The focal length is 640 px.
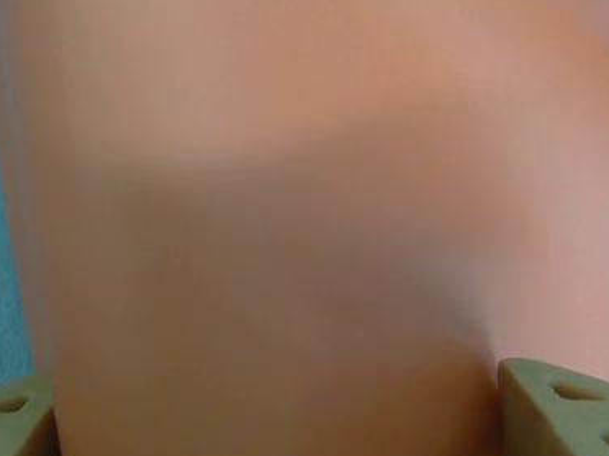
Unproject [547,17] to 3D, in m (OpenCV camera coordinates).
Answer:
(0.039, -0.034, 0.101)

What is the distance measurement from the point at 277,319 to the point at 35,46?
39mm

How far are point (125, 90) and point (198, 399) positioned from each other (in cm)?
3.3

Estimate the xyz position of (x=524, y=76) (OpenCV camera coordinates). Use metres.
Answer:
(0.034, -0.024, 0.099)

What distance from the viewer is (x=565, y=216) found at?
10.3 cm

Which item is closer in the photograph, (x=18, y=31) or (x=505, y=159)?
(x=18, y=31)

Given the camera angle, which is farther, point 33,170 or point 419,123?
point 419,123

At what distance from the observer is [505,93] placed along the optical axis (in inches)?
3.77

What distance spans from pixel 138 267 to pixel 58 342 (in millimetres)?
12

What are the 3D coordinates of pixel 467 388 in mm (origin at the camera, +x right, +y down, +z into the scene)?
(22, 22, 91)

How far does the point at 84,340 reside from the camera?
0.066 m

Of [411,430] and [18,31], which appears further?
[411,430]

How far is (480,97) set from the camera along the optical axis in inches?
3.66

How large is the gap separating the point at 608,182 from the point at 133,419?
0.281 ft

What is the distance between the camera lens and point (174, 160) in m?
0.066

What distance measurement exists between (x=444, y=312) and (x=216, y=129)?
4.1 cm

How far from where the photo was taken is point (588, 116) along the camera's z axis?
0.107 meters

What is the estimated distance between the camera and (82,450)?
0.070 meters

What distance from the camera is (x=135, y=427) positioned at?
0.068 metres

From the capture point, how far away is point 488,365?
9.3 cm

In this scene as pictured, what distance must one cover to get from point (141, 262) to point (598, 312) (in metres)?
0.078
